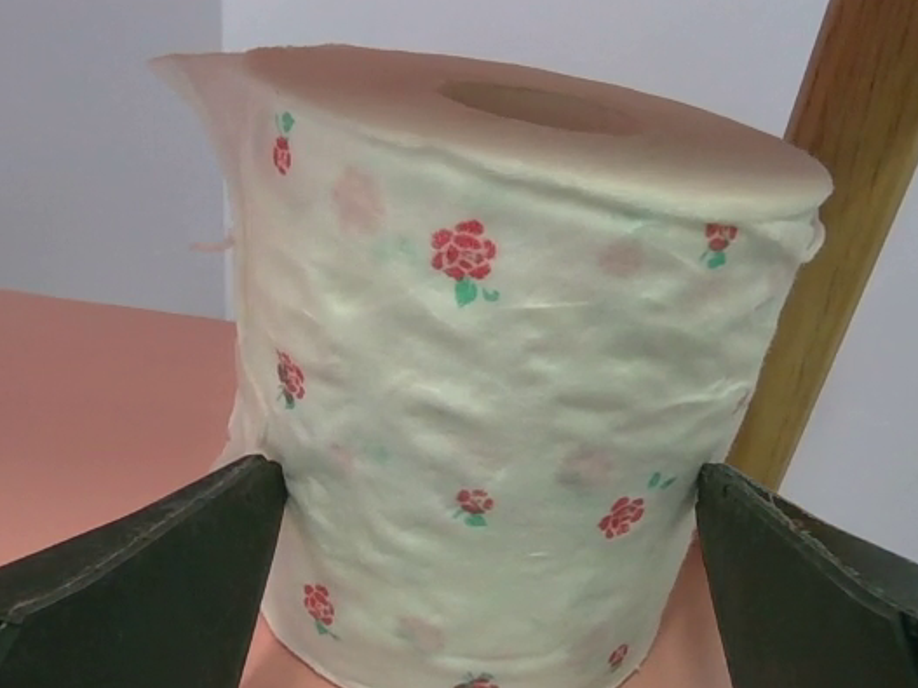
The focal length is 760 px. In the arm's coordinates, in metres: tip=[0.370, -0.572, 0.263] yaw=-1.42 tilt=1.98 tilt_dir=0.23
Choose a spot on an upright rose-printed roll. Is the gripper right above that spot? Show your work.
Upright rose-printed roll: pixel (509, 312)
Going straight down, the gripper lands at: (450, 652)
Gap right in the picture ≈ -0.003 m
Gap up in the picture ≈ -0.024 m (as if seen from straight overhead; perspective puts the point's pixel above the landing spot)
Picture right, in the arm's axes = (cos(yaw), sin(yaw)) = (cos(-1.42), sin(-1.42)) = (0.150, -0.989)
Picture up, in the arm's axes = (-sin(yaw), cos(yaw)) = (0.989, 0.150)
Move = gap right · picture right + gap up · picture up = -0.003 · (0.150, -0.989) + (-0.024) · (0.989, 0.150) = (-0.024, -0.001) m
Target = tip + move = (0.370, -0.572) + (-0.024, -0.001) = (0.346, -0.573) m
Distance to move = √((-0.024)² + (-0.001)²) = 0.024 m
Lined up (within 0.02 m)? 0.024 ≥ 0.02, so no
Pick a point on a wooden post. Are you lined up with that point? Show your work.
Wooden post: pixel (857, 190)
Going straight down, the gripper lands at: (450, 652)
Gap right in the picture ≈ 0.071 m
Gap up in the picture ≈ 0.041 m
Picture right, in the arm's axes = (cos(yaw), sin(yaw)) = (cos(-1.42), sin(-1.42)) = (0.150, -0.989)
Picture up, in the arm's axes = (-sin(yaw), cos(yaw)) = (0.989, 0.150)
Move = gap right · picture right + gap up · picture up = 0.071 · (0.150, -0.989) + 0.041 · (0.989, 0.150) = (0.051, -0.064) m
Target = tip + move = (0.370, -0.572) + (0.051, -0.064) = (0.421, -0.636) m
Distance to move = √(0.051² + (-0.064)²) = 0.082 m
Lined up (within 0.02 m)? 0.082 ≥ 0.02, so no
